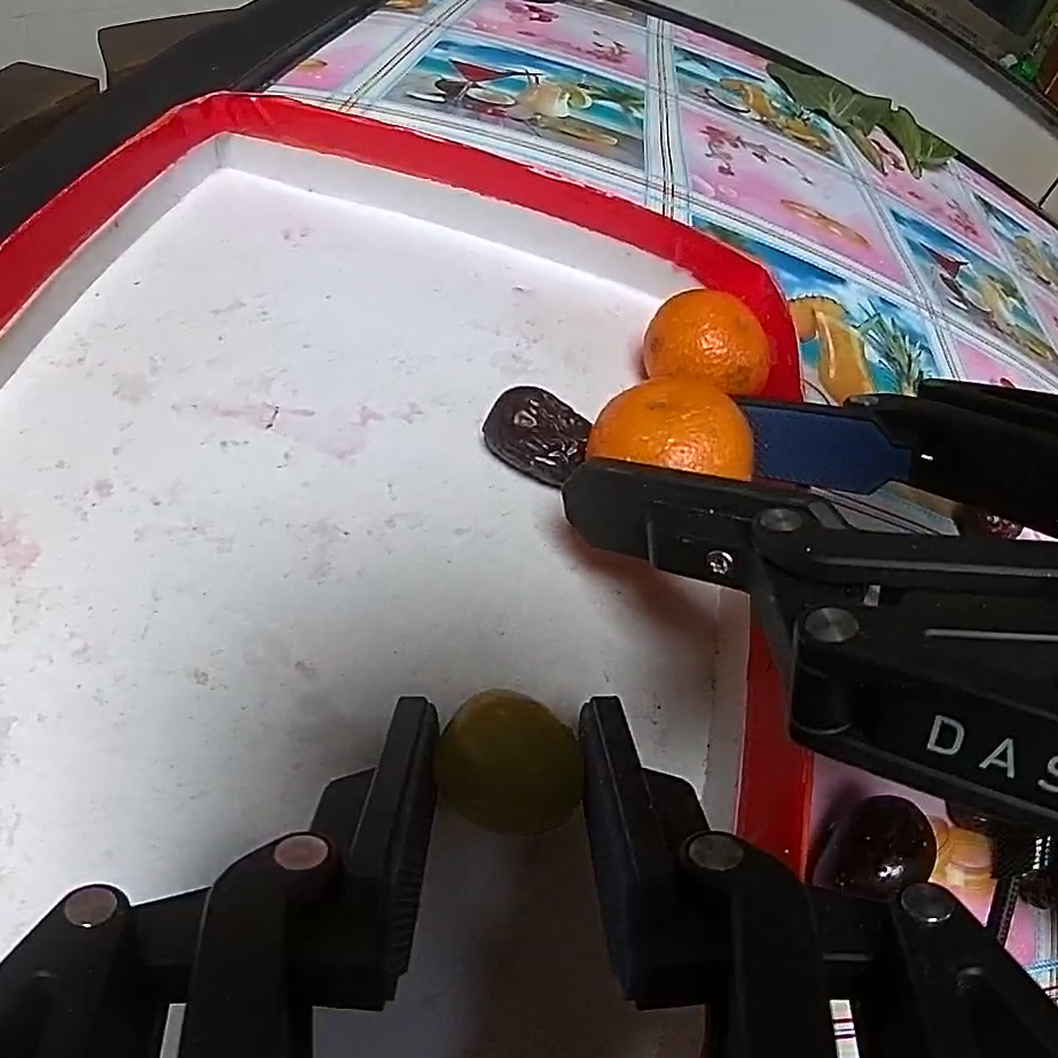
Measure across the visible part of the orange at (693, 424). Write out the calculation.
True size: about 3.2 cm
Edge pixels: (601, 411), (752, 433)
Size in pixels = sqrt((752 - 601)^2 + (433 - 411)^2) = 153 px
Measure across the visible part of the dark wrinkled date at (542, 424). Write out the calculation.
True size: about 1.9 cm
Edge pixels: (512, 469), (560, 400)
Size in pixels = sqrt((560 - 512)^2 + (469 - 400)^2) = 84 px
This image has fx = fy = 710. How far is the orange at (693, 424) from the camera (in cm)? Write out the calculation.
Distance = focal length * true size / size in pixels = 710 * 3.2 / 153 = 14.8 cm
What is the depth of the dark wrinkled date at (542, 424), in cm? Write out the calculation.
Distance = focal length * true size / size in pixels = 710 * 1.9 / 84 = 16.1 cm
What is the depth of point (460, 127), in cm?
26.8
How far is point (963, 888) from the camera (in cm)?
13.9
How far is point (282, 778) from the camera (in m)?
0.12
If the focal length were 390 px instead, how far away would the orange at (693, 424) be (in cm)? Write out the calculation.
Distance = focal length * true size / size in pixels = 390 * 3.2 / 153 = 8.2 cm
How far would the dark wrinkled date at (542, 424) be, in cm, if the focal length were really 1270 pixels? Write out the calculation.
Distance = focal length * true size / size in pixels = 1270 * 1.9 / 84 = 28.7 cm
